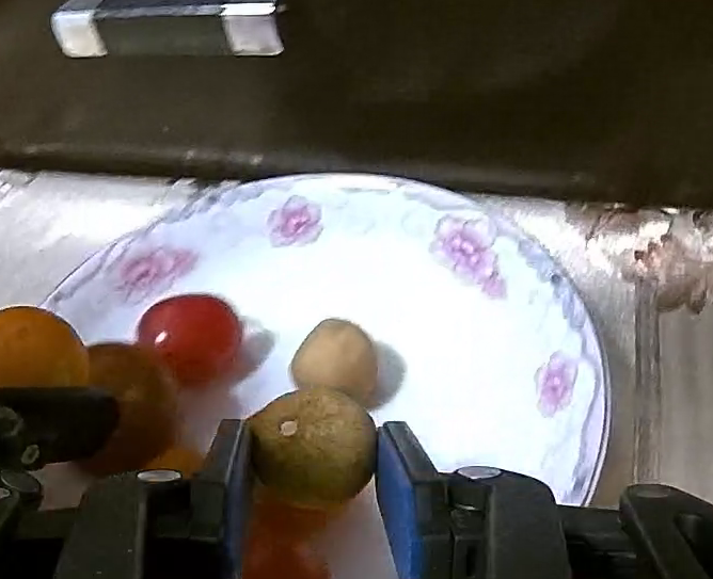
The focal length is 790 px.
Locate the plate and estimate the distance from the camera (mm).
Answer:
[523,285], 234 mm

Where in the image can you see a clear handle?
(174, 17)

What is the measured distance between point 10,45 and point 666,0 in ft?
0.840

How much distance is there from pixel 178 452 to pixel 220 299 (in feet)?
0.188

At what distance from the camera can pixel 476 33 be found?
24.9 centimetres

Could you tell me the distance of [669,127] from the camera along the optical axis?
25.2 cm

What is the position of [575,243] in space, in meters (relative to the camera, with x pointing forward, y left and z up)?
(0.271, -0.077, 0.016)

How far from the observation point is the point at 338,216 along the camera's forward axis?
272 millimetres

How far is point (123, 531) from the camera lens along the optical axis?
0.263 feet

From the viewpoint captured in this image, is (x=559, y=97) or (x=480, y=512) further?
(x=559, y=97)

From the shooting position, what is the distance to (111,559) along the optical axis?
75 millimetres

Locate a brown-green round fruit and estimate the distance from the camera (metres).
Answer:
(311, 443), 0.131 metres

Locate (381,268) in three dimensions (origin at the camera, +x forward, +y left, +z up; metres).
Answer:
(0.265, -0.008, 0.007)

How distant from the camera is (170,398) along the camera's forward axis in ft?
0.702

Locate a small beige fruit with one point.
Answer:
(332, 356)

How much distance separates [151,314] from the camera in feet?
0.791

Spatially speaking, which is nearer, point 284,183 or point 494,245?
point 494,245

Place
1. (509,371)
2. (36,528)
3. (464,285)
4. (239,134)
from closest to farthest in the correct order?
(36,528)
(509,371)
(464,285)
(239,134)

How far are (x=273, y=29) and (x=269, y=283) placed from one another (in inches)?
3.39

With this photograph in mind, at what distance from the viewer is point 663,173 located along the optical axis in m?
0.265

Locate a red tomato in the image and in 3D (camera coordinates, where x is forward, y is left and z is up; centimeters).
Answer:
(190,334), at (23.8, 5.0, -1.4)

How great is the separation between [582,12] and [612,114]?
3.9 centimetres
